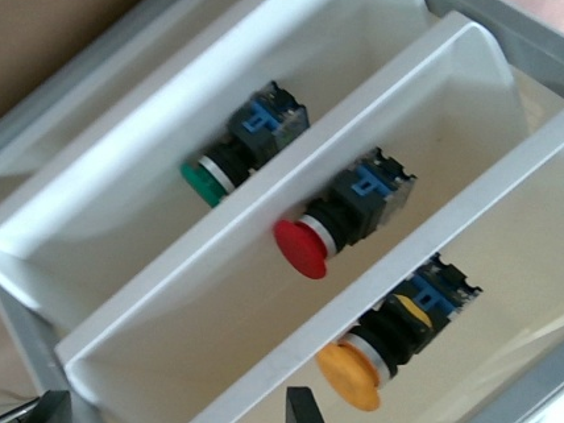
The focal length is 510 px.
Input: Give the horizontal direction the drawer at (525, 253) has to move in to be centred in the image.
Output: left
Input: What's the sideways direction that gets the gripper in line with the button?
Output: right
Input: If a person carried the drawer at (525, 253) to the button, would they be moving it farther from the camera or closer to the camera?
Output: closer
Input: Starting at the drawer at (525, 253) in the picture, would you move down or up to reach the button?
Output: down
